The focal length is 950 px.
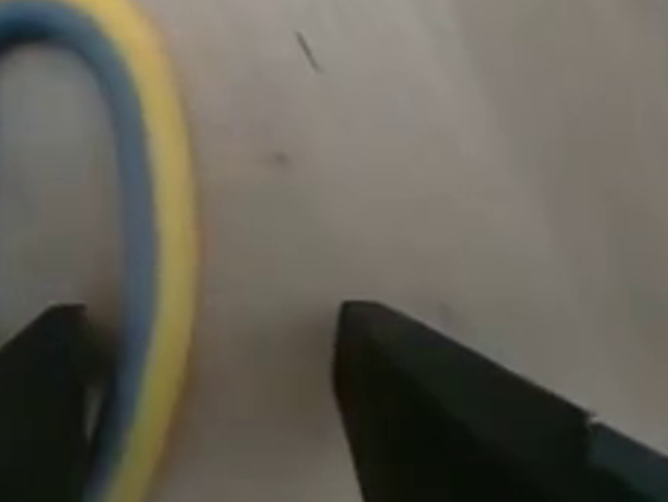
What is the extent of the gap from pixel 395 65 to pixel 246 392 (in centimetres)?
3.9

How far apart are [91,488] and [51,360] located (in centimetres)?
1.9

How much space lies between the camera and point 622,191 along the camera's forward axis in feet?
0.366

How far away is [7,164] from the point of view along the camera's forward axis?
9.8cm

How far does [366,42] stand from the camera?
10.5 centimetres

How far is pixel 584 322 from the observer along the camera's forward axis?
0.367ft

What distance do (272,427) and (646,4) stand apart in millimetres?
62

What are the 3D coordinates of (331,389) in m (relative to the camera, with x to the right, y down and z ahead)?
(-0.001, 0.015, 0.107)

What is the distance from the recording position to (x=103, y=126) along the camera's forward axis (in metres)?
0.100

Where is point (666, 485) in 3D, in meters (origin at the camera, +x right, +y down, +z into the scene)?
(0.023, 0.017, 0.075)

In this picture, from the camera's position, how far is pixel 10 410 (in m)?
0.075

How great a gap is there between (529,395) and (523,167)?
0.030 metres

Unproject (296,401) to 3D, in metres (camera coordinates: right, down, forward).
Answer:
(-0.005, 0.016, 0.106)

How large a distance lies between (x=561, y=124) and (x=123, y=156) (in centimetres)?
4.8

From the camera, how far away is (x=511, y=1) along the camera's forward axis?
10.8cm

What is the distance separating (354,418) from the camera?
0.105 metres

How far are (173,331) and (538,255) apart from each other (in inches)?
1.61

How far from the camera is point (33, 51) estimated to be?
0.321 ft
